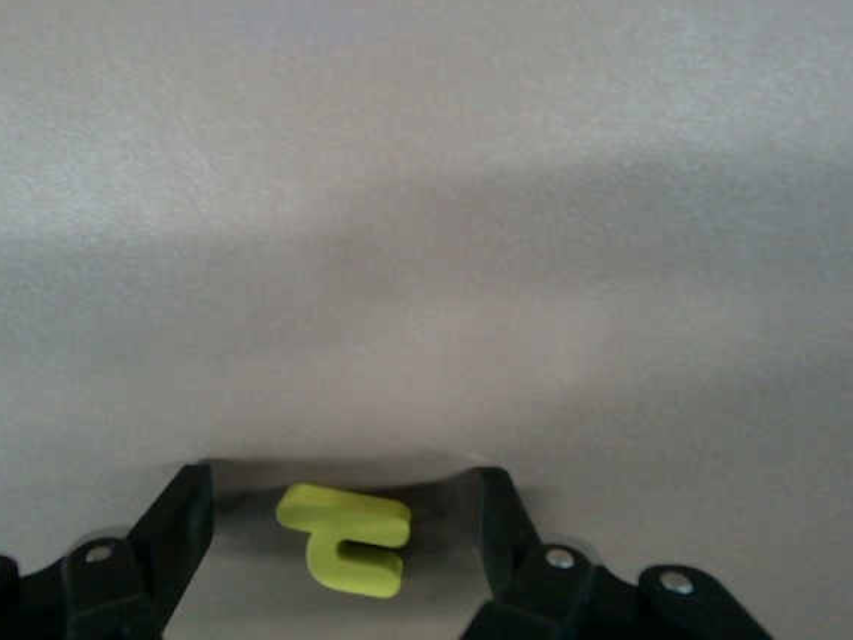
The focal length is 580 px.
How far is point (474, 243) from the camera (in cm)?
13.9
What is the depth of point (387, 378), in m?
0.145
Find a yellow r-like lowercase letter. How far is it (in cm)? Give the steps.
Location: (346, 536)
Edges: (330, 588), (348, 492)
Span in pixels = √((348 - 330)² + (588 - 492)²) = 98 px
Physical span ≈ 2.5 cm
Depth = focal length × physical span / span in pixels = 580 × 2.5 / 98 = 14.8 cm
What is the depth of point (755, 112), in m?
0.131
